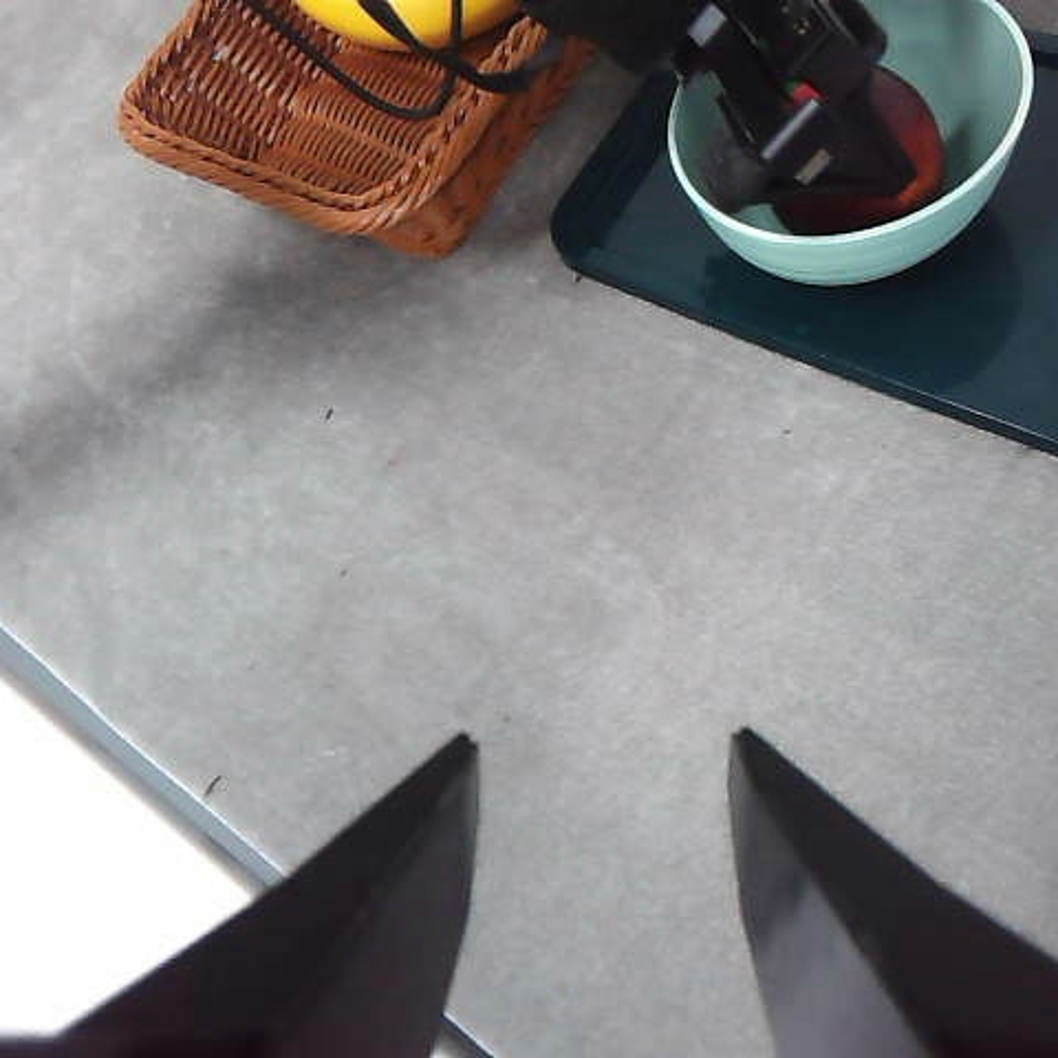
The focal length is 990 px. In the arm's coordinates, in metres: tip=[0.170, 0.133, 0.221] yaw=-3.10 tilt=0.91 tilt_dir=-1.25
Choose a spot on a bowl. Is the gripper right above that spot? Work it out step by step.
Bowl: at (962, 49)
Spot straight below the gripper: (830, 935)
Error right in the image ≈ 0.083 m
Error up in the image ≈ 0.281 m
Image right, in the arm's axes = (cos(yaw), sin(yaw)) = (cos(-3.10), sin(-3.10)) = (-0.999, -0.042)
Image up, in the arm's axes = (-sin(yaw), cos(yaw)) = (0.042, -0.999)
Move = error right · image right + error up · image up = 0.083 · (-0.999, -0.042) + 0.281 · (0.042, -0.999) = (-0.071, -0.284) m
New position = tip + move = (0.170, 0.133) + (-0.071, -0.284) = (0.099, -0.151) m
Distance to move = √((-0.071)² + (-0.284)²) = 0.293 m
Lined up (within 0.02 m)? 0.293 ≥ 0.02, so no
